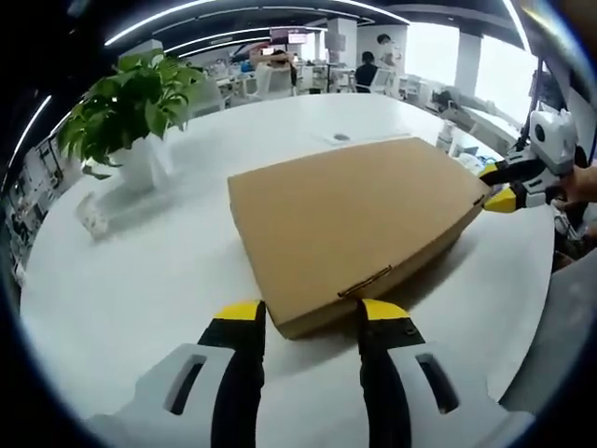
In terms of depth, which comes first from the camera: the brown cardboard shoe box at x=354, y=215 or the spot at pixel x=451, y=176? brown cardboard shoe box at x=354, y=215
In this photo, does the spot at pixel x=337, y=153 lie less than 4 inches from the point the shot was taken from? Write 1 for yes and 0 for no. 0
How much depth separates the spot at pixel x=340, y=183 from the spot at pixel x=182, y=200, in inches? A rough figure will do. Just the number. 5
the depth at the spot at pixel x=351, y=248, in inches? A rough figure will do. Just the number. 5
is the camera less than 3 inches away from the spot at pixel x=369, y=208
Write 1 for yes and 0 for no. 0
